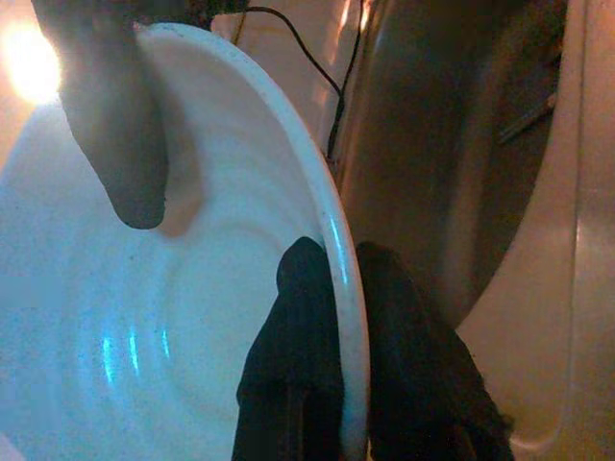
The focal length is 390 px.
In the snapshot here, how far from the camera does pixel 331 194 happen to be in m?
0.065

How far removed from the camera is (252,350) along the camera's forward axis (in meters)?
0.066

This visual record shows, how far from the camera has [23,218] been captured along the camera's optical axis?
0.148m

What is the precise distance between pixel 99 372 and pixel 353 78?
22.31 inches

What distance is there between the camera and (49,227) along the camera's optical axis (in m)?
0.152

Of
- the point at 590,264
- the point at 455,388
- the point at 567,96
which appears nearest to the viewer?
the point at 455,388

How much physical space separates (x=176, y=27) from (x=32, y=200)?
10.0cm

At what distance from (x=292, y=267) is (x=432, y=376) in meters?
0.031

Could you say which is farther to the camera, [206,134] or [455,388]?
[206,134]

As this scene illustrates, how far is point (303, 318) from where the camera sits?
65 millimetres

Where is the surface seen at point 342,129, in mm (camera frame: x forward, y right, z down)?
(598, 52, -164)

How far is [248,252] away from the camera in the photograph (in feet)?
0.410

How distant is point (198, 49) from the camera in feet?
0.287

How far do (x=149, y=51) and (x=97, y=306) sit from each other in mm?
108

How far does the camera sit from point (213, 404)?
5.30 inches

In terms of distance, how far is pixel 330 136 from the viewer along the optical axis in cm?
61.4

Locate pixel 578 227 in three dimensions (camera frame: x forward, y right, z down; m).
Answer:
(0.119, 0.084, -0.003)

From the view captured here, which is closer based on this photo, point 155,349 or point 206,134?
point 206,134

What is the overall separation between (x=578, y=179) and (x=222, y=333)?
0.422 feet

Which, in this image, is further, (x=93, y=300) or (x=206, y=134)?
(x=93, y=300)

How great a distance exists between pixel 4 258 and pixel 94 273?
0.102 ft

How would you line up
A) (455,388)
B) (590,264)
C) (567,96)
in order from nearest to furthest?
1. (455,388)
2. (590,264)
3. (567,96)

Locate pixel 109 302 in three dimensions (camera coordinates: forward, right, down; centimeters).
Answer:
(16.0, -8.2, 2.7)
